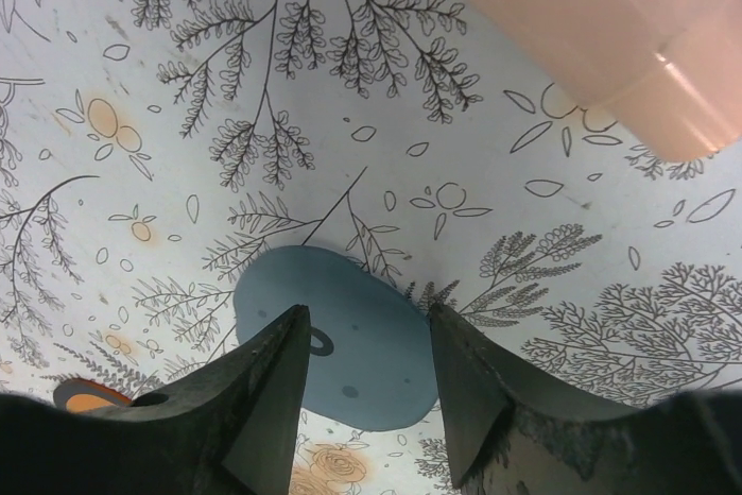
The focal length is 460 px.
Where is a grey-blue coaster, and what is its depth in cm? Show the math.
Pixel: (364, 343)
Endpoints: (256, 261), (424, 416)
Span in pixels = √((424 - 256)² + (416 - 261)²) = 229 px
Physical span ≈ 8.9 cm
Distance = focal length · physical span / span in pixels = 460 · 8.9 / 229 = 17.9 cm
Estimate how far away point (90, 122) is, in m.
0.148
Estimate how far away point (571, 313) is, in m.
0.137
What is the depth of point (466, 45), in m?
0.105
